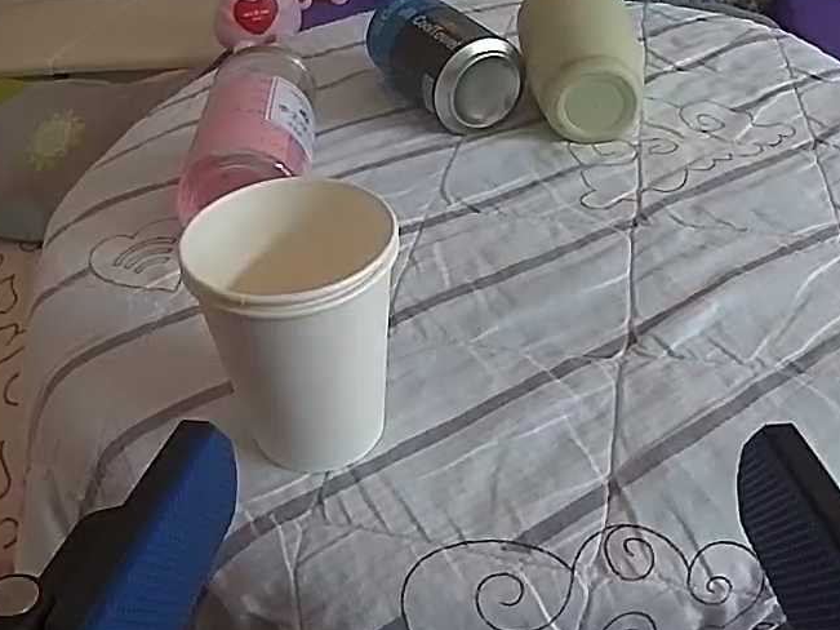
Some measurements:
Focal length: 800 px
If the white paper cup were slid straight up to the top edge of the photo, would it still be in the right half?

no

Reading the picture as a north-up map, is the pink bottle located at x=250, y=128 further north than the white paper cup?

yes

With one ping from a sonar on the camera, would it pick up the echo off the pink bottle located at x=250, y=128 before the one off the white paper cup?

no

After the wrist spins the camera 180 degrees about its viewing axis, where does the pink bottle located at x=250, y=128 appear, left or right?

right

